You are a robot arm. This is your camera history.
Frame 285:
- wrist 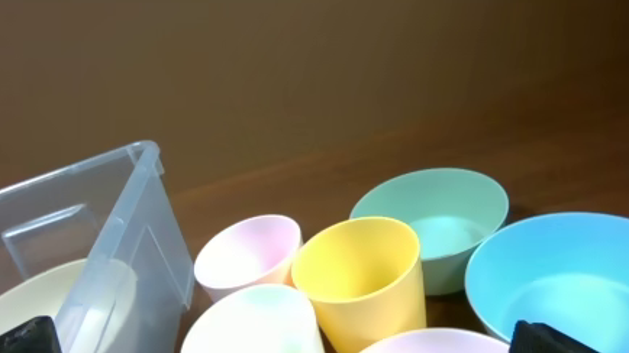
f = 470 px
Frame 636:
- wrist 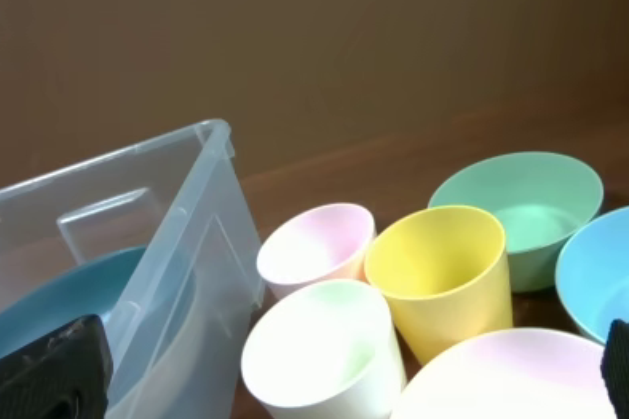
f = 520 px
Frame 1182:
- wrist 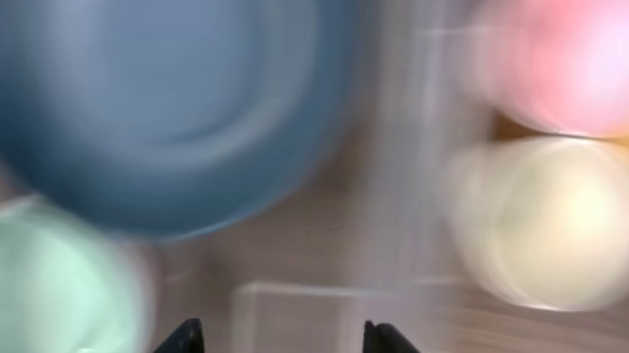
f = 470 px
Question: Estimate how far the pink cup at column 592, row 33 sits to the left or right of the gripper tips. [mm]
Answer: right 131 millimetres

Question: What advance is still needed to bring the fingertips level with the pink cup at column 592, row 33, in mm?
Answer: 144 millimetres

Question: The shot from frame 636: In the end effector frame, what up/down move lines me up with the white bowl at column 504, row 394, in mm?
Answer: down 144 millimetres

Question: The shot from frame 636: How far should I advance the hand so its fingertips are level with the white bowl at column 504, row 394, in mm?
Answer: 111 millimetres

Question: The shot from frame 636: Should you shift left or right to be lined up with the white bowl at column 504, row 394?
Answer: right

